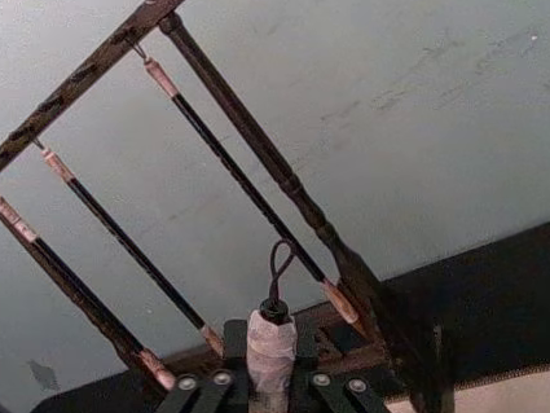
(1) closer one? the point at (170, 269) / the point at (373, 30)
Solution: the point at (373, 30)
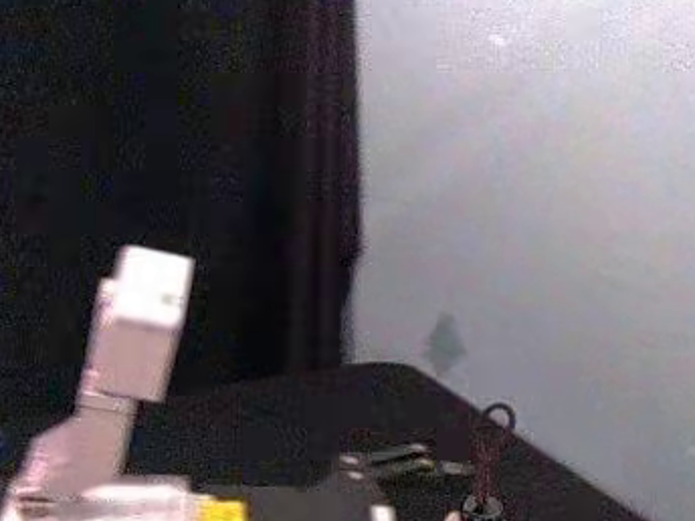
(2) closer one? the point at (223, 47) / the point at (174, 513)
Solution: the point at (174, 513)
